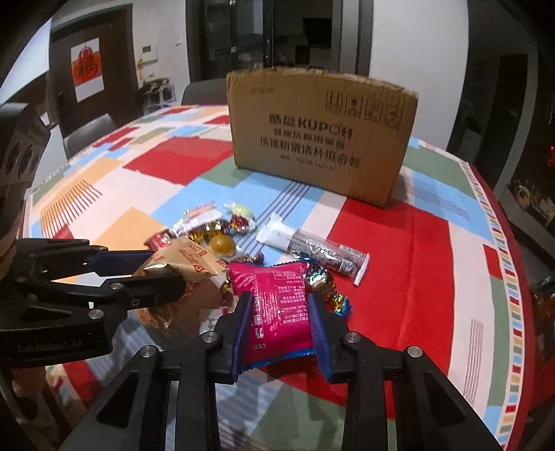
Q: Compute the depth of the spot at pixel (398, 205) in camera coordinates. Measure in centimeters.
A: approximately 26.3 cm
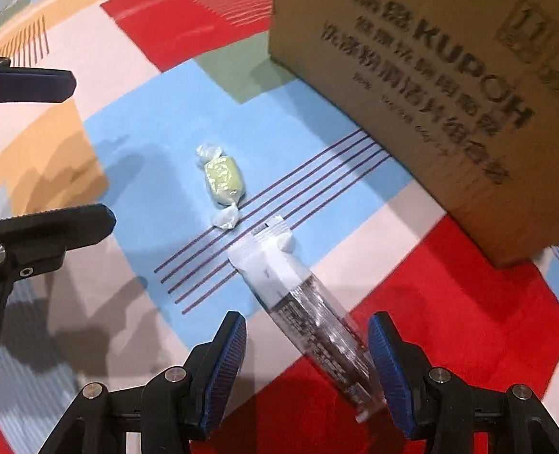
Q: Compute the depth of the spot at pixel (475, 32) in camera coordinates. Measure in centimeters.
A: approximately 8.1 cm
